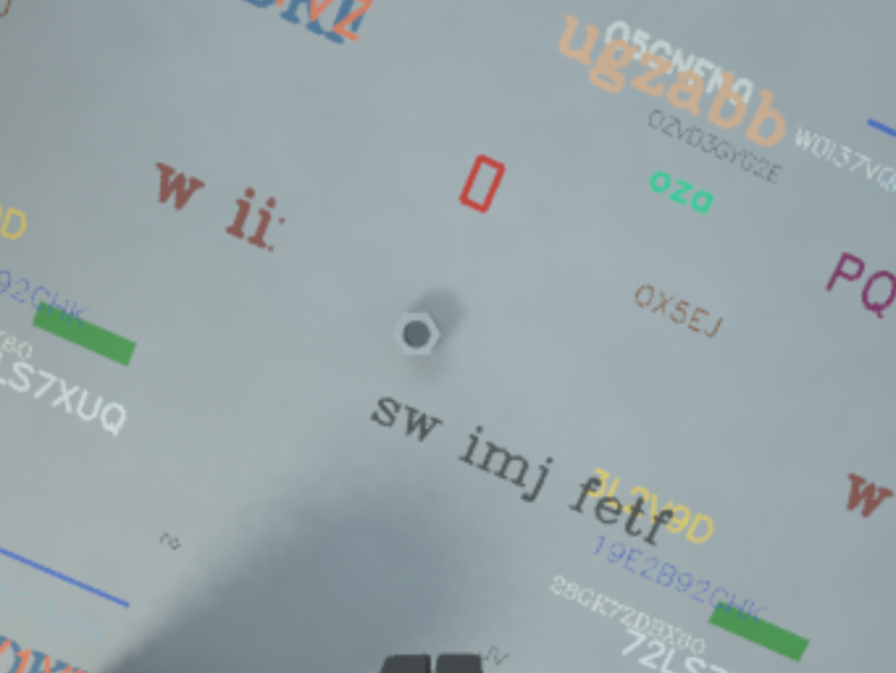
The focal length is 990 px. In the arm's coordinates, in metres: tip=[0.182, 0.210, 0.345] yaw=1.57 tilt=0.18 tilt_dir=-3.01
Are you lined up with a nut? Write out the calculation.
Nut: pixel (403, 337)
Spot straight below the gripper: (514, 351)
Offset right in the picture ≈ -0.042 m
Offset up in the picture ≈ 0.007 m
Picture right, in the arm's axes = (cos(yaw), sin(yaw)) = (cos(1.57), sin(1.57)) = (0.001, 1.000)
Picture up, in the arm's axes = (-sin(yaw), cos(yaw)) = (-1.000, 0.001)
Move = offset right × picture right + offset up × picture up = -0.042 × (0.001, 1.000) + 0.007 × (-1.000, 0.001) = (-0.007, -0.042) m
Target = tip + move = (0.182, 0.210) + (-0.007, -0.042) = (0.175, 0.168) m
Length of the move = √((-0.007)² + (-0.042)²) = 0.043 m
Lined up (within 0.02 m)? 0.043 ≥ 0.02, so no
